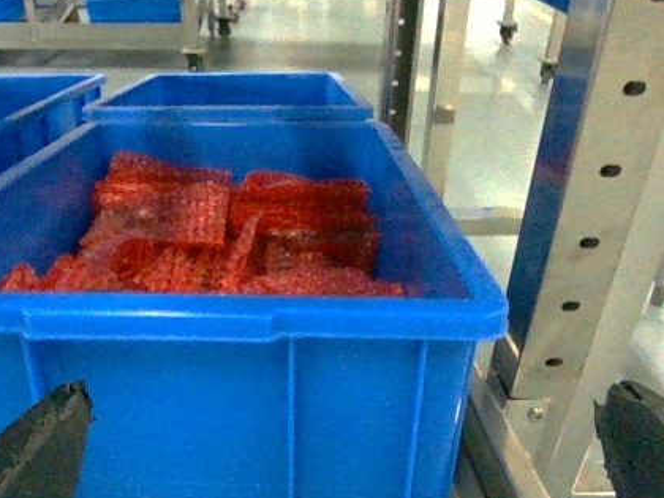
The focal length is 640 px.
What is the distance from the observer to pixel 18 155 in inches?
30.57

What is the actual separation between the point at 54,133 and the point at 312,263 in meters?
0.507

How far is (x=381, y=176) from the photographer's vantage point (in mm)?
642

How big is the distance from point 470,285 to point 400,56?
2.389 ft

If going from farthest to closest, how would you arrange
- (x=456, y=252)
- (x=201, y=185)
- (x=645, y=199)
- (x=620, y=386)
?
(x=201, y=185), (x=645, y=199), (x=456, y=252), (x=620, y=386)

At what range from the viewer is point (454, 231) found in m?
0.405

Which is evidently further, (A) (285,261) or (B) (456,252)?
(A) (285,261)

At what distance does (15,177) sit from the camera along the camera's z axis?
1.644ft

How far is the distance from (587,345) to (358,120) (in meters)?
0.408

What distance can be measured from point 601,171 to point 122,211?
45.3 cm

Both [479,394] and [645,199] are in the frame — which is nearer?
[645,199]

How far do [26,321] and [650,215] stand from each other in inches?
15.42

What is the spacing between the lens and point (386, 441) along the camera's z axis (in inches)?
13.51

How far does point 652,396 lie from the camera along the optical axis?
99 millimetres

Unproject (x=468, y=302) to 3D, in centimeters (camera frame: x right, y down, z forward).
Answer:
(6.6, 2.6, 31.6)

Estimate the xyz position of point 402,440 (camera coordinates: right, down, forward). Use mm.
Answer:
(37, 103, 343)

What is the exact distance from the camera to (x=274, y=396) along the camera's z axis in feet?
1.061

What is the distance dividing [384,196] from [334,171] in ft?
0.492

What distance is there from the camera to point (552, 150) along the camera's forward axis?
40.9cm

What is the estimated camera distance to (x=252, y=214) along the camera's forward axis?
646 millimetres

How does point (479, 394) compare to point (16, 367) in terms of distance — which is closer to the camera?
point (16, 367)

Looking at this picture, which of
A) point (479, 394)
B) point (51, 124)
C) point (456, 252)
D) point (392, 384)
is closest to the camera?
point (392, 384)

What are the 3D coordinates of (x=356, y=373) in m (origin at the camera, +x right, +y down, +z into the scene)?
(0.012, 0.063, 0.321)
